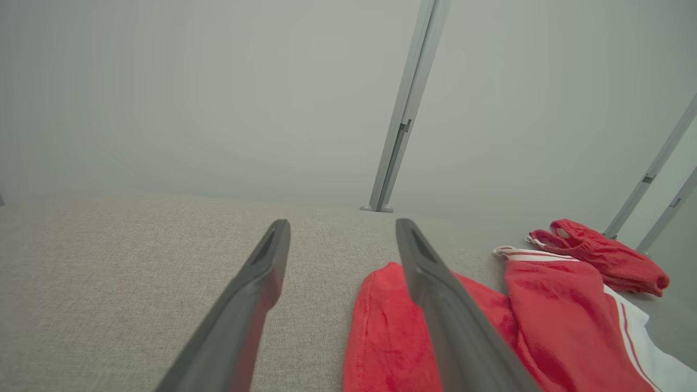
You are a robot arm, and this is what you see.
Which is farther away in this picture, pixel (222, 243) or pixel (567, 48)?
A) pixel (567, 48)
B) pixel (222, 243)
A) pixel (567, 48)

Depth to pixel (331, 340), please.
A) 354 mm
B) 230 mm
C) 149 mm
B) 230 mm

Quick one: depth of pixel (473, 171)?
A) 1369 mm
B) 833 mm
B) 833 mm

